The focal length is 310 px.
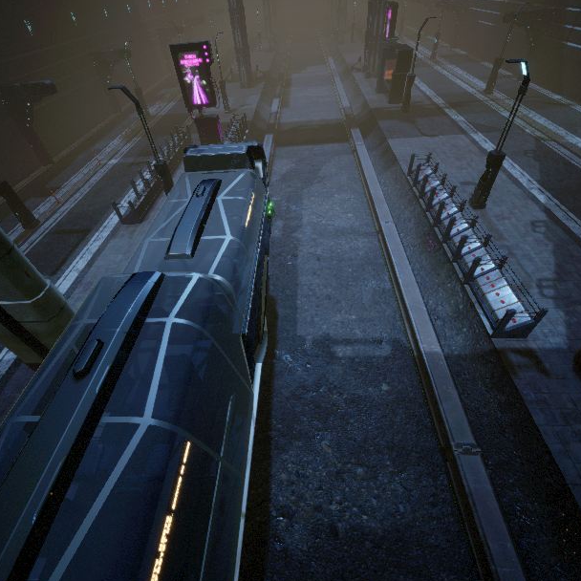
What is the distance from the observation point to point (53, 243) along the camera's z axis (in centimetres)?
1473

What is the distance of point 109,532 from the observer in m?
4.20

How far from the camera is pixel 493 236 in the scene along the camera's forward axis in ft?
42.4

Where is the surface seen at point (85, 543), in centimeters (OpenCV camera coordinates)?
(-275, 339, 408)

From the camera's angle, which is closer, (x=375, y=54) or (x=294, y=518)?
(x=294, y=518)

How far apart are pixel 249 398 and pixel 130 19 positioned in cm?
4608

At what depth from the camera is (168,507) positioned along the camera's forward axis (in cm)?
326

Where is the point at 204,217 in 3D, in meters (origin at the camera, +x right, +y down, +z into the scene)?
(-2.05, -1.74, 7.23)

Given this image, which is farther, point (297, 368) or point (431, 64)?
point (431, 64)

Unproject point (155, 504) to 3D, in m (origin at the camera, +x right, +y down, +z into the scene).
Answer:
(-1.61, 2.54, 3.63)

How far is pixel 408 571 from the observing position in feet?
22.4

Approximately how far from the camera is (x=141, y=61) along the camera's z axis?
35648 millimetres

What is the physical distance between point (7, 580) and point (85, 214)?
17.9 m

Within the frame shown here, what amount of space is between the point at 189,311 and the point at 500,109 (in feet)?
92.2

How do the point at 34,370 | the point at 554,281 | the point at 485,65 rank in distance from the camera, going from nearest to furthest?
1. the point at 34,370
2. the point at 554,281
3. the point at 485,65

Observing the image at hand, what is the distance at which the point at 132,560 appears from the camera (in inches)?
141

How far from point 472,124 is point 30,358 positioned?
27.6 metres

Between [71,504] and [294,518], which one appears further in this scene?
[294,518]

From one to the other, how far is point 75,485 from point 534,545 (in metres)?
10.2

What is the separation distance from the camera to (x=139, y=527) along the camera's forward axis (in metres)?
3.79

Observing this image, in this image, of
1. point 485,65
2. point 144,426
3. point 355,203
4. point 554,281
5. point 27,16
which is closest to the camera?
point 144,426

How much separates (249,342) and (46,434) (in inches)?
156

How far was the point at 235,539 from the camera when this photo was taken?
4574 millimetres
